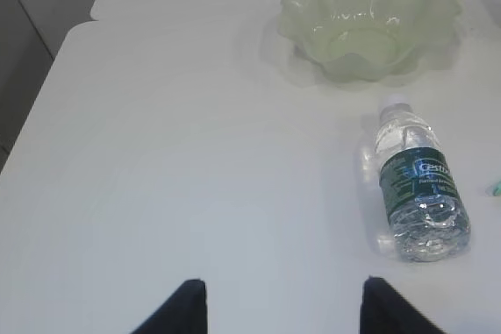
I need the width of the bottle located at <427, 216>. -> That'd be about 57 mm.
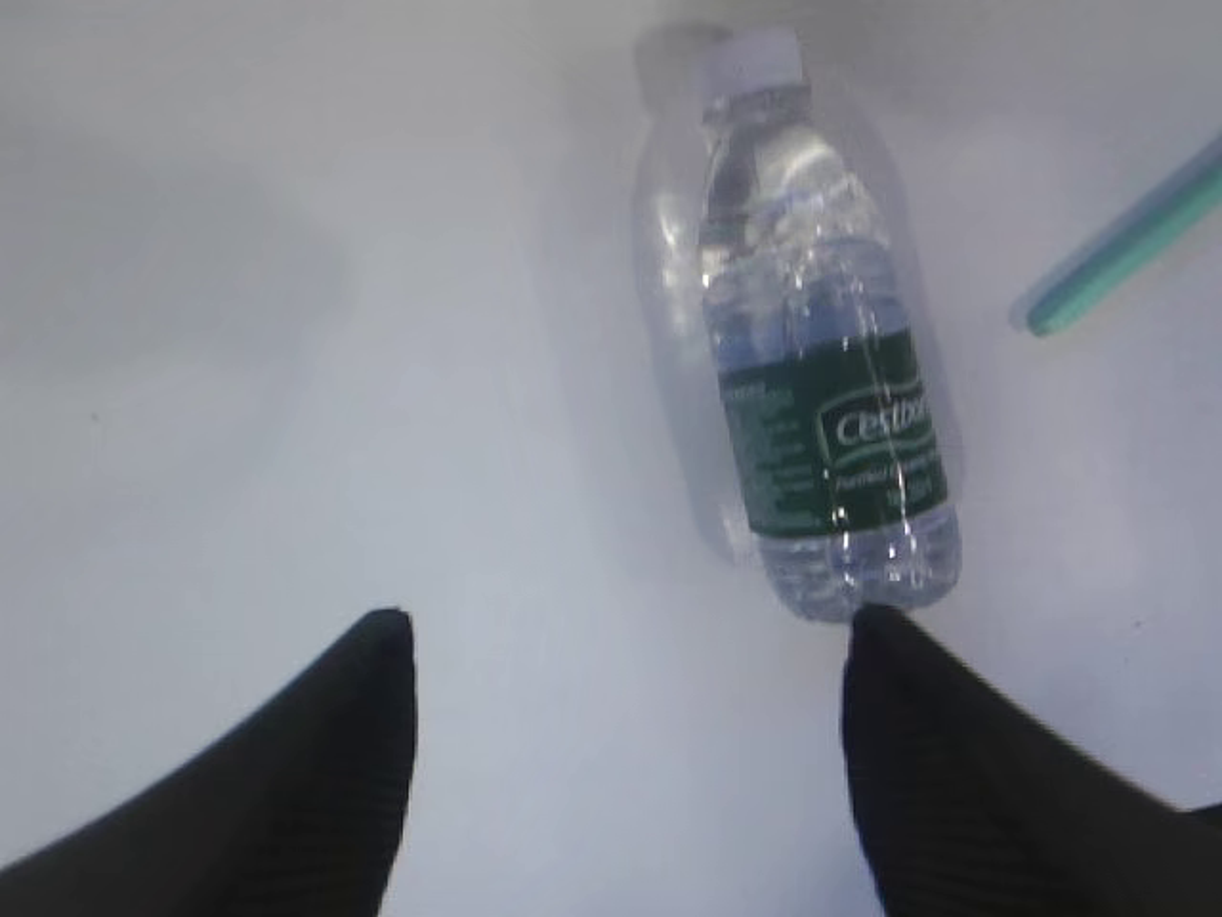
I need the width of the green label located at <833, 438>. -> That'd be about 57 mm.
